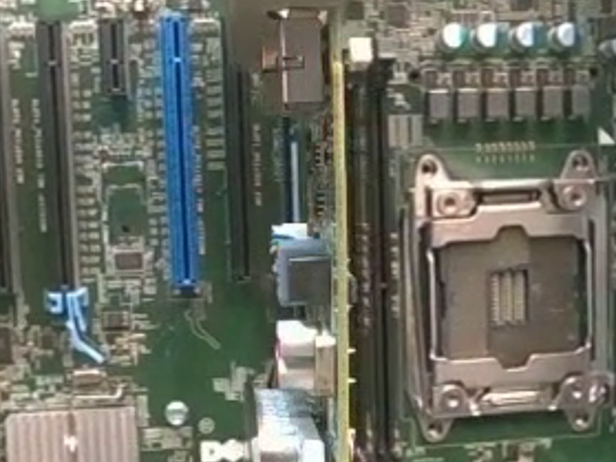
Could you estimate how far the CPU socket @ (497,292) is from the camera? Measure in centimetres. 31.7
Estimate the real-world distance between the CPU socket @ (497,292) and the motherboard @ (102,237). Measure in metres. 0.142
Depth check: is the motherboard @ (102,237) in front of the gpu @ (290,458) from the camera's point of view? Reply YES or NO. NO.
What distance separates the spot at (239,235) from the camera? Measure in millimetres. 300
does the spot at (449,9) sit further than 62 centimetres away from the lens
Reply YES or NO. NO.
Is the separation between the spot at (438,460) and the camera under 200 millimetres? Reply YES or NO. NO.
